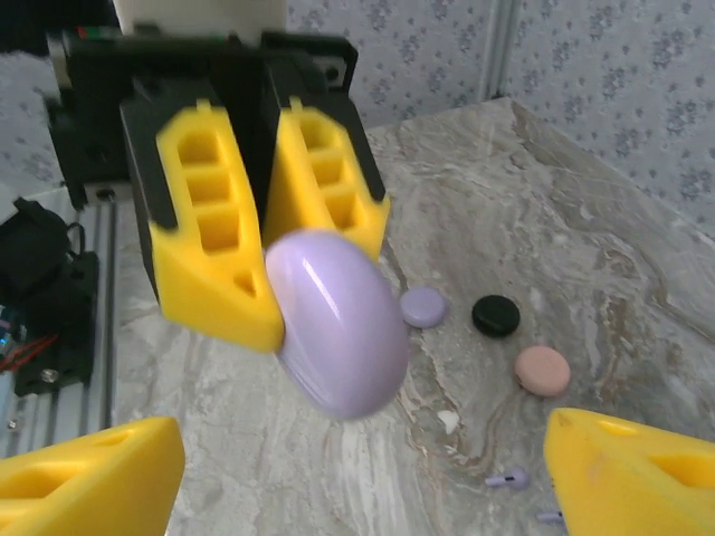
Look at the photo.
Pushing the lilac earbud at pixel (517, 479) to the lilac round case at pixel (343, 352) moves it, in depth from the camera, closer
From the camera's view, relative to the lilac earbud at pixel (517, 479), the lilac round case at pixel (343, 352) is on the left.
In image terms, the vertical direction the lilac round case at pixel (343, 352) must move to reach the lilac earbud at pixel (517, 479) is down.
